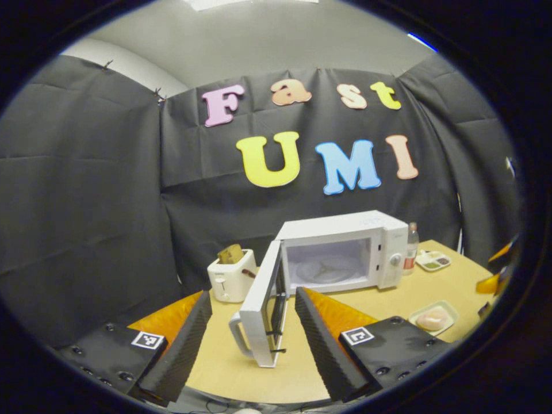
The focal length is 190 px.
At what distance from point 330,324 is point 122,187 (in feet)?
3.31

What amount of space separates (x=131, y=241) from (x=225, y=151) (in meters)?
0.77

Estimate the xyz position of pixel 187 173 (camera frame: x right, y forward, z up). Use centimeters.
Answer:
(-51.3, 97.5, 22.5)

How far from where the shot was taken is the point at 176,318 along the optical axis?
0.277ft

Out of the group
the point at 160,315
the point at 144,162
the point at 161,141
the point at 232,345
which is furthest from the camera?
the point at 161,141

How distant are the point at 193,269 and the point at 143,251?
36.7cm

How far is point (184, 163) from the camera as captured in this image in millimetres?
982

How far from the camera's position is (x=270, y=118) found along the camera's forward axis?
1029 millimetres

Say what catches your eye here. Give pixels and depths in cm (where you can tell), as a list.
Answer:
- microwave oven [341,250]
- food [432,319]
- toaster [232,277]: 60.4 cm

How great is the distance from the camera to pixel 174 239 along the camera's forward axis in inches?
38.34

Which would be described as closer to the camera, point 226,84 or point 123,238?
point 123,238

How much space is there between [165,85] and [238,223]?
258.3cm

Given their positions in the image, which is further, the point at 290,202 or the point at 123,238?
the point at 290,202

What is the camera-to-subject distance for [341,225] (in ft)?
2.13

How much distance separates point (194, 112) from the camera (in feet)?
3.33

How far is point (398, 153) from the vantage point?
97.4cm

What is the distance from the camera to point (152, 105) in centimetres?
90.5

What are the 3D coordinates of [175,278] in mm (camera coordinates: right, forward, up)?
(-586, 904, -488)
